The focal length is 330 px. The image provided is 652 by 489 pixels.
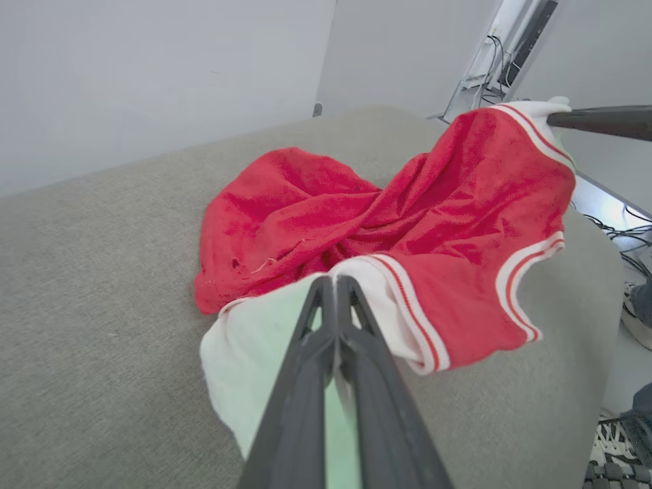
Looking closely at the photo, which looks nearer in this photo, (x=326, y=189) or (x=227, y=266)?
(x=227, y=266)

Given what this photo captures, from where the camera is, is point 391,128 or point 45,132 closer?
point 45,132

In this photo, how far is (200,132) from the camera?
1.770 ft

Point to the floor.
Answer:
(621, 369)

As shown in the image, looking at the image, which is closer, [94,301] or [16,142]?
[94,301]

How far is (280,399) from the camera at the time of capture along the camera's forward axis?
0.203 ft

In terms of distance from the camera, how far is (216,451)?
0.191 metres

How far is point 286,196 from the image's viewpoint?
0.979 ft

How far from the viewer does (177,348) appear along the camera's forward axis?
0.224 metres

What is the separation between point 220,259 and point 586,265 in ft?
1.502

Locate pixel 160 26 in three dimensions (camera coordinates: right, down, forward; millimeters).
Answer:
(-202, -267, 398)

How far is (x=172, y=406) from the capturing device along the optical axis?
0.659 ft

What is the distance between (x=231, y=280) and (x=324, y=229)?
8.3 cm

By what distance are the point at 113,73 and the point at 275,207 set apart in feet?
0.938

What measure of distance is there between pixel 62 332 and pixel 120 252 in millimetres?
72

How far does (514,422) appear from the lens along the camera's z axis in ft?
0.846

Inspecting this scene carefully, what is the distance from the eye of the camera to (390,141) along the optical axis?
52.1cm

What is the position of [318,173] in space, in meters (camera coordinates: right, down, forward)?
(-0.007, -0.069, 0.323)
